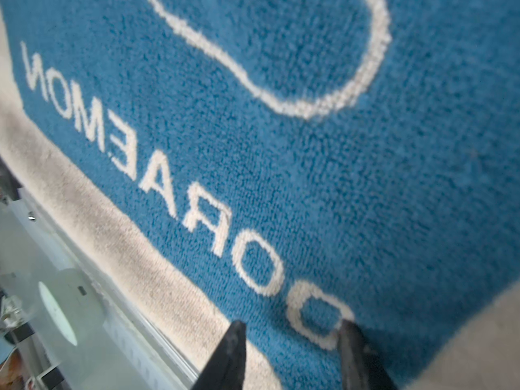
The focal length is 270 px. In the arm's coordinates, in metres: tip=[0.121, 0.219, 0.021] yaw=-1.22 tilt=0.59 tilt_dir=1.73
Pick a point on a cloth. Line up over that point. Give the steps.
Cloth: pixel (373, 128)
Where the gripper would land: (299, 315)
Error right in the image ≈ 0.020 m
Error up in the image ≈ 0.067 m
Image right, in the arm's axes = (cos(yaw), sin(yaw)) = (cos(-1.22), sin(-1.22)) = (0.344, -0.939)
Image up, in the arm's axes = (-sin(yaw), cos(yaw)) = (0.939, 0.344)
Move = error right * image right + error up * image up = 0.020 * (0.344, -0.939) + 0.067 * (0.939, 0.344) = (0.070, 0.004) m
Target = tip + move = (0.121, 0.219) + (0.070, 0.004) = (0.191, 0.223) m
Distance to move = sqrt(0.070^2 + 0.004^2) = 0.070 m
Already lined up (within 0.02 m)? 0.070 >= 0.02, so no
